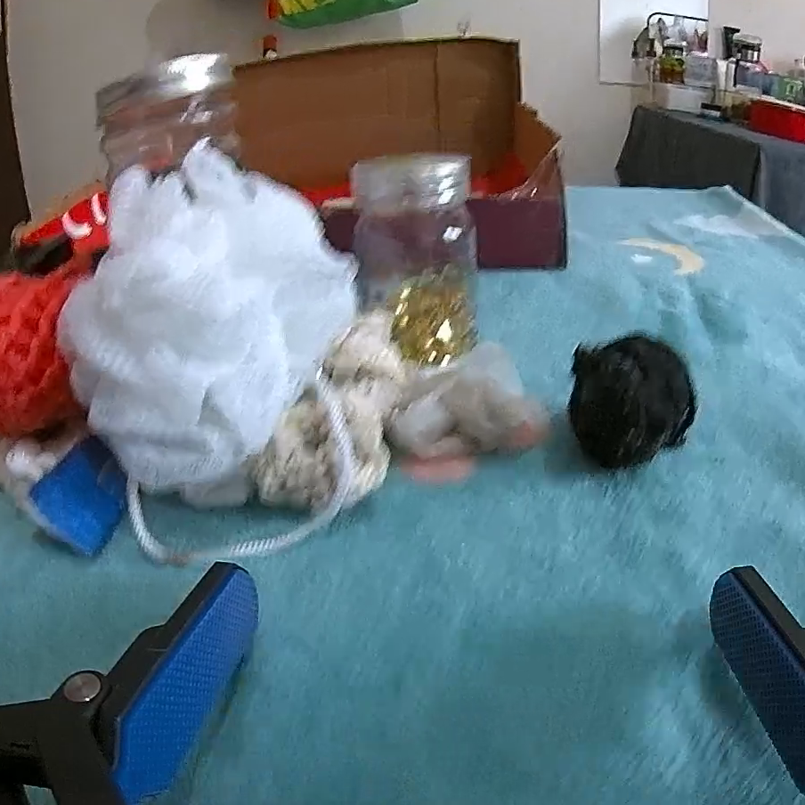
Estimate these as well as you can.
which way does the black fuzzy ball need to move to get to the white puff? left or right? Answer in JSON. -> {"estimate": "left"}
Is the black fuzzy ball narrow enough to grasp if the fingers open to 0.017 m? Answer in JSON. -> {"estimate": false}
